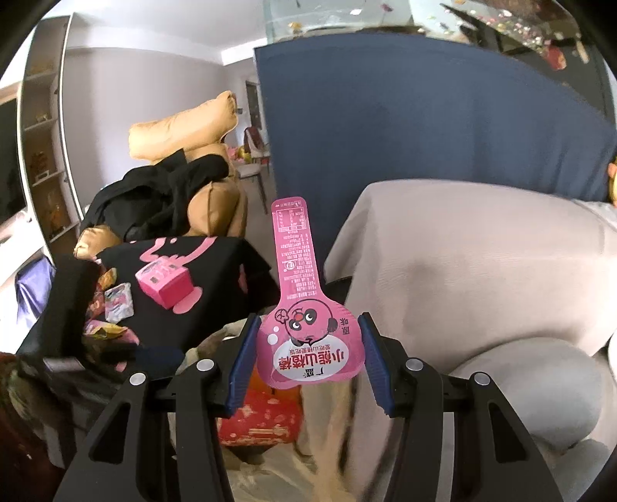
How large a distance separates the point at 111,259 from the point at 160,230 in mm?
197

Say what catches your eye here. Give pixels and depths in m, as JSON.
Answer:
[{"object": "black-draped table", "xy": [231, 263], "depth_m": 0.503}, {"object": "grey-covered seat", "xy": [481, 270], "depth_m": 0.146}, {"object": "pink box", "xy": [166, 285], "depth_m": 0.351}, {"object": "pink lollipop-shaped snack wrapper", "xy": [297, 270], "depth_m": 0.124}, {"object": "blue partition", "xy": [424, 115], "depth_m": 0.297}]

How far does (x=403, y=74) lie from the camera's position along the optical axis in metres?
0.267

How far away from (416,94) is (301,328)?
0.381 metres

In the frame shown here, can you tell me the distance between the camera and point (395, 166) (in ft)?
1.161

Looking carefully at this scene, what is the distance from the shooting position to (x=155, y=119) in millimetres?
2140

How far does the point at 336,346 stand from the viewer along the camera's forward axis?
0.103m

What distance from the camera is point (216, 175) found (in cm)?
66.2

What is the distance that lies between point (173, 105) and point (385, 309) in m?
3.662

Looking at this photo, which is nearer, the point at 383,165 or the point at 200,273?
the point at 383,165

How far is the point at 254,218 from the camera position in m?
2.247

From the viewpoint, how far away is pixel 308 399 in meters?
0.205

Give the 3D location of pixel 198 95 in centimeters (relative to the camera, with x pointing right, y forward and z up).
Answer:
(-176.0, 283.9, 262.0)

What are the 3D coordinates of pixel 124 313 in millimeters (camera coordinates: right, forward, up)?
(-340, 334, -98)

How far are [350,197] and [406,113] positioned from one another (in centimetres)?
17.7

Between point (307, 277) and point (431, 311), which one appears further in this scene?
point (431, 311)

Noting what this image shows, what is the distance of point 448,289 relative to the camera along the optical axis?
15.5 centimetres

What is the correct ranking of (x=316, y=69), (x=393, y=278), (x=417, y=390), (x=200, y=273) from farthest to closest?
(x=200, y=273)
(x=316, y=69)
(x=393, y=278)
(x=417, y=390)
